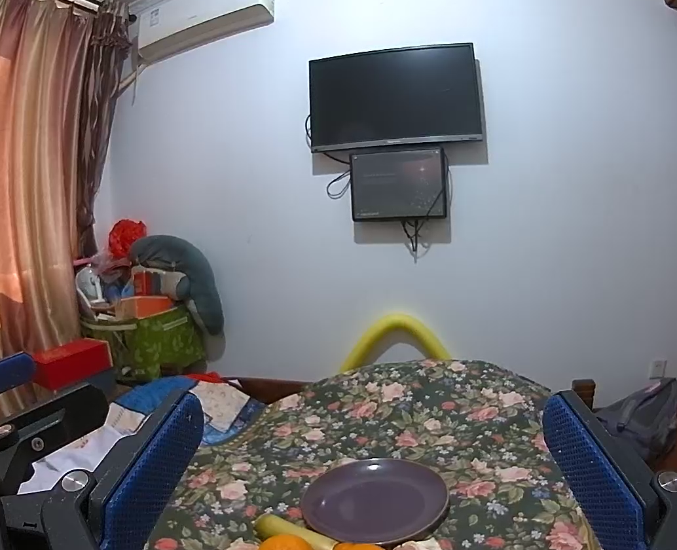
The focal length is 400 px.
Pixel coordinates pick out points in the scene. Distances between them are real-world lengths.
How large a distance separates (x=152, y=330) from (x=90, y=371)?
54.9 centimetres

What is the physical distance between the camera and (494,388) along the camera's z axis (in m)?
0.820

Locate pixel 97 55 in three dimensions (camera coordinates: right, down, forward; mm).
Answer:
(-1431, -1274, 1808)

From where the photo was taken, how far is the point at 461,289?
165.6 centimetres

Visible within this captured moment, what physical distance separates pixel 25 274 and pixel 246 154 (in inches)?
48.93

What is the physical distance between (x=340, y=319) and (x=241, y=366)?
1.986 ft

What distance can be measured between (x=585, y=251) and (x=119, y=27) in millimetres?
2809

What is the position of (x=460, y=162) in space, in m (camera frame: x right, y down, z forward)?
(0.501, -0.472, 1.589)

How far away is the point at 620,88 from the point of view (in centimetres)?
132.1

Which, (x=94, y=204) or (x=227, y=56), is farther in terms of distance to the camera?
(x=94, y=204)

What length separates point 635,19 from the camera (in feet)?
4.013

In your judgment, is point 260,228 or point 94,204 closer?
point 260,228

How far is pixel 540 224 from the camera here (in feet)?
5.000

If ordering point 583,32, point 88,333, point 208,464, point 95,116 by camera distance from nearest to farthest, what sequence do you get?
point 208,464, point 583,32, point 88,333, point 95,116

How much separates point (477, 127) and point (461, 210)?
354 millimetres

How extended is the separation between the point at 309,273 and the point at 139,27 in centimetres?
178.5

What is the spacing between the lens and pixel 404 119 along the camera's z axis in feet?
5.111

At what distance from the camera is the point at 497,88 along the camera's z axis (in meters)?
1.498

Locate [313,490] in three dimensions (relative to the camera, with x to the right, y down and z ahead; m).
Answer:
(-0.039, 0.300, 0.511)

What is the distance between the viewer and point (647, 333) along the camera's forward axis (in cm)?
142.5

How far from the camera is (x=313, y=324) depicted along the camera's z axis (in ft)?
6.134

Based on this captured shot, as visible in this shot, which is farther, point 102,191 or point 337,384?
point 102,191

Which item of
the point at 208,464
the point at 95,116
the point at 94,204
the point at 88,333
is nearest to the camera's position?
the point at 208,464
